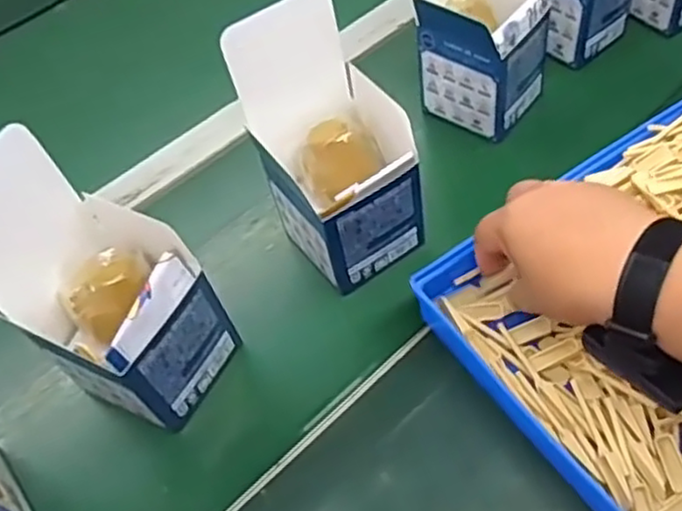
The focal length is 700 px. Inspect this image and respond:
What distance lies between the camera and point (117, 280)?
1.474ft

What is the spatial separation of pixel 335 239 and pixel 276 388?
14.8cm

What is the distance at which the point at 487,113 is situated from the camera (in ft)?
1.916

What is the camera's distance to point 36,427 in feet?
1.654

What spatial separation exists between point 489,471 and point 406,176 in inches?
8.07

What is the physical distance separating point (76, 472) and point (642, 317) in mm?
391

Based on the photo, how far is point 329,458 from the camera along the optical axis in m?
0.449

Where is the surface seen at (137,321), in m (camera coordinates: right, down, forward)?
(-0.114, 0.040, 0.426)

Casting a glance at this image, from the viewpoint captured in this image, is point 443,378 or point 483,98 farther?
point 483,98

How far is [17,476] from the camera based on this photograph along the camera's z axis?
491 mm

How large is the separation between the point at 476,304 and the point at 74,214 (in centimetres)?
26.5

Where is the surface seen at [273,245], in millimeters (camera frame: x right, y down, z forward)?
(-50, -6, 574)

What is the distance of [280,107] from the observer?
1.594 ft

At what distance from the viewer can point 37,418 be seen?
0.506 m

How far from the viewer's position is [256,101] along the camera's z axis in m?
0.474

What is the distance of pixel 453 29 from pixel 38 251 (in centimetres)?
32.6

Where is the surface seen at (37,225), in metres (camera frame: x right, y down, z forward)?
(-0.173, -0.016, 0.439)

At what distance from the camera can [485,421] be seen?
1.457ft

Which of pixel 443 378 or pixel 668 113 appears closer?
pixel 443 378

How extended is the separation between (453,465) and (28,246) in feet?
0.942
